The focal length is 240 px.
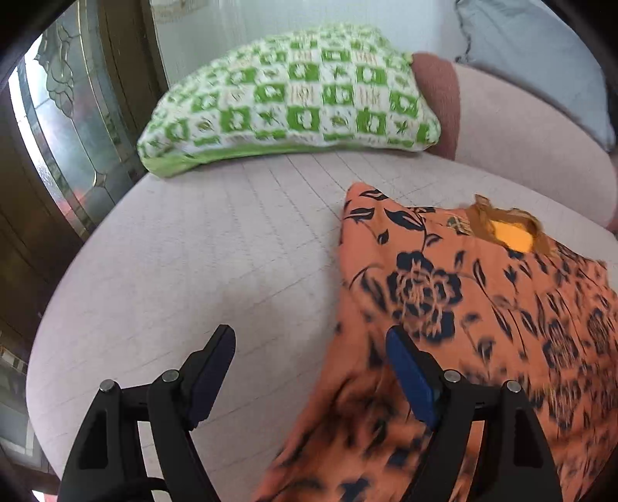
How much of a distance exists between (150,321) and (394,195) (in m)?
0.311

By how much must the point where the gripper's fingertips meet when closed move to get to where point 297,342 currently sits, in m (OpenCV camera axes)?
(-0.007, 0.023, 0.039)

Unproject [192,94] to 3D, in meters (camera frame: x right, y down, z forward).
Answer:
(-0.189, -0.281, 0.279)

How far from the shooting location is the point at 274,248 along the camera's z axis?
0.760ft

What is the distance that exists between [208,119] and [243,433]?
378mm

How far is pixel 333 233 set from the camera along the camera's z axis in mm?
240

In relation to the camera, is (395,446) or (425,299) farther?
(425,299)

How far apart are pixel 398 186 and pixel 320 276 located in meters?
0.184

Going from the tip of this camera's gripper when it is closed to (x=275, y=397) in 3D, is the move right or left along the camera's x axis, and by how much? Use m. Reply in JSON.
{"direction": "left", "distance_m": 0.021}

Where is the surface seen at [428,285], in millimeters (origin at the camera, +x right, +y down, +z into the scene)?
(92, 15, 163)

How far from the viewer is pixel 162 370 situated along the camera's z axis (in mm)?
154

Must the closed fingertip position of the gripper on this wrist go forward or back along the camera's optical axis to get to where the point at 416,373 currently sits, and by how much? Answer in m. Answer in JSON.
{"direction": "back", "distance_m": 0.056}

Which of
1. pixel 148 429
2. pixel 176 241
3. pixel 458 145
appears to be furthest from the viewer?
pixel 458 145

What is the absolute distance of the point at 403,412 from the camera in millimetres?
104

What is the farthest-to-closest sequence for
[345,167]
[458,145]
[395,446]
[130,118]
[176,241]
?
1. [130,118]
2. [458,145]
3. [345,167]
4. [176,241]
5. [395,446]

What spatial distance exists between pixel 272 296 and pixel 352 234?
0.083 m

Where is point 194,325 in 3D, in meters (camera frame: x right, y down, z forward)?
(-0.096, 0.051, 0.181)

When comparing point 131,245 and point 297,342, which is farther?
point 131,245

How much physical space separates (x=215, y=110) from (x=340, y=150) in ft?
0.696

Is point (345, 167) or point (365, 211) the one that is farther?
point (345, 167)

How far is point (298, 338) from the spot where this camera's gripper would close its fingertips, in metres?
0.046

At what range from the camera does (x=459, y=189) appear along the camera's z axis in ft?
0.962

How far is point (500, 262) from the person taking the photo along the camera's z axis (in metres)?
0.179

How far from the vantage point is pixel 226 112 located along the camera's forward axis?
27.8 centimetres

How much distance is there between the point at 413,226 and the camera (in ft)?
0.626

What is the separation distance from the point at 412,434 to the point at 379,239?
13.9 centimetres

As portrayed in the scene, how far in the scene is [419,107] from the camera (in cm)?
27.6
